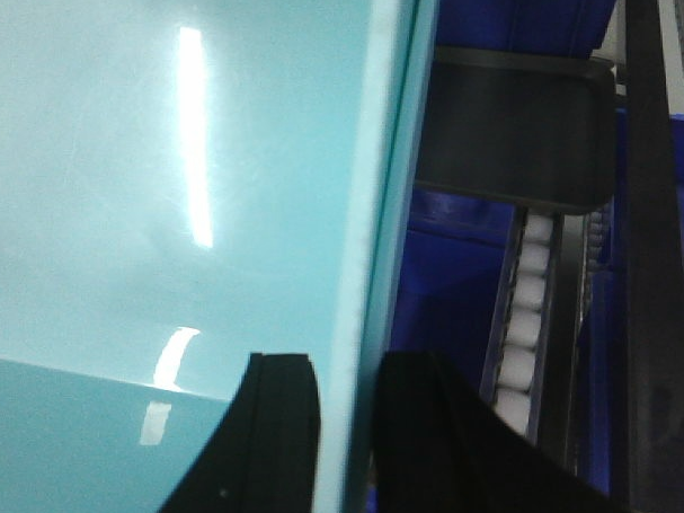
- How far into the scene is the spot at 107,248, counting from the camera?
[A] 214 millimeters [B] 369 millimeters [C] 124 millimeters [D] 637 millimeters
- A
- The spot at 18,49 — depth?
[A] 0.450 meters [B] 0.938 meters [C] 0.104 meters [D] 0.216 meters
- D
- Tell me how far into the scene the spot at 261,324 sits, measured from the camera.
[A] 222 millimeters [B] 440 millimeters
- A
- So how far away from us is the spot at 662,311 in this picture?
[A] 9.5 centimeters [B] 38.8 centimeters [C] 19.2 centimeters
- B
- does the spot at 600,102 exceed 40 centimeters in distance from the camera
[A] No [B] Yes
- B
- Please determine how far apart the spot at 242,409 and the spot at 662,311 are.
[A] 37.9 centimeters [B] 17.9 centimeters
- A
